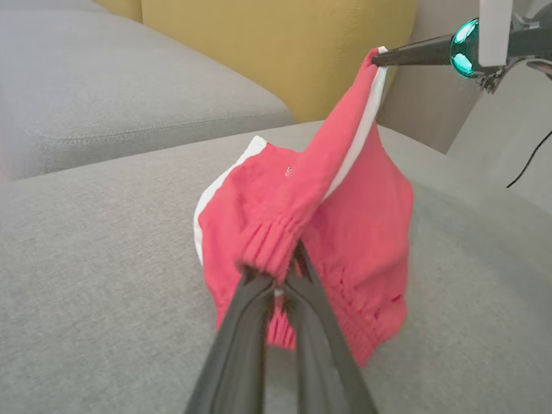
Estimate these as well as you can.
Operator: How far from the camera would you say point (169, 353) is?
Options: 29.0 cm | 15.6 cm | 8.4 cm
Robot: 15.6 cm
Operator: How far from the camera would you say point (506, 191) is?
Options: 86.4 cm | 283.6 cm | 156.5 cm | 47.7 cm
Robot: 47.7 cm
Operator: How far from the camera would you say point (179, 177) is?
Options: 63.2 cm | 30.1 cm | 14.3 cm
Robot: 30.1 cm
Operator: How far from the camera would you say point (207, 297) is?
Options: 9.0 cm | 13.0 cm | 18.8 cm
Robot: 18.8 cm
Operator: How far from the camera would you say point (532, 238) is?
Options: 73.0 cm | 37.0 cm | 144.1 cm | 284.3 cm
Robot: 37.0 cm
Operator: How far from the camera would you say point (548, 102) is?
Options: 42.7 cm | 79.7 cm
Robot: 79.7 cm
